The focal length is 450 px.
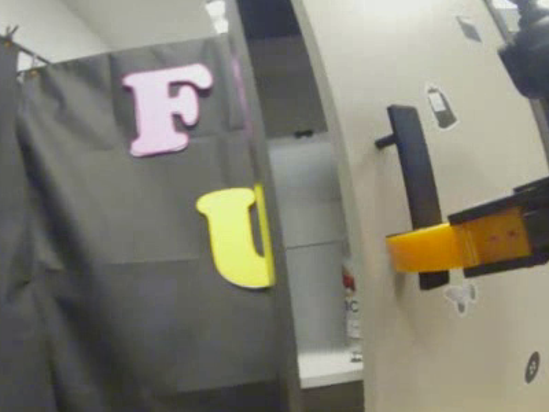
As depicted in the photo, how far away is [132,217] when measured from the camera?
3.913ft

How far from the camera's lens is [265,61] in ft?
2.902

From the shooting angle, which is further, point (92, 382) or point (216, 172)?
point (216, 172)

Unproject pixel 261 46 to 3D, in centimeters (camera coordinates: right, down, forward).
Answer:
(-1.3, -38.7, 88.9)

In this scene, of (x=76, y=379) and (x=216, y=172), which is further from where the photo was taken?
(x=216, y=172)

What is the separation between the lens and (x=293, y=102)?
871 mm

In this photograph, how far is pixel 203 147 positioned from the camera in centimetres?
130.5

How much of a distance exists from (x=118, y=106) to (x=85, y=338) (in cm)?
83.2

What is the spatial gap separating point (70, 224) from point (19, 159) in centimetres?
31.7

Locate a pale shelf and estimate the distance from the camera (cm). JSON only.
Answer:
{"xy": [321, 364], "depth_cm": 57.6}

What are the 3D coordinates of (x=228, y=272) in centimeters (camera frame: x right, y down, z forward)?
(-12.0, 20.2, 116.1)

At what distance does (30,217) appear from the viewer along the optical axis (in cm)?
115.2

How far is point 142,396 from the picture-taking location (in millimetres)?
1045

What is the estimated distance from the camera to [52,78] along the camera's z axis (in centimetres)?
133.0

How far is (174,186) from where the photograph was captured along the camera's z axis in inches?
49.19

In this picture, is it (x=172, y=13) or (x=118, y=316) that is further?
(x=172, y=13)

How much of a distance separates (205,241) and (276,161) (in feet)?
1.459

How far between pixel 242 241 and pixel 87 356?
565 millimetres

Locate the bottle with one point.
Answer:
(350, 308)

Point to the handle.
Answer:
(415, 186)
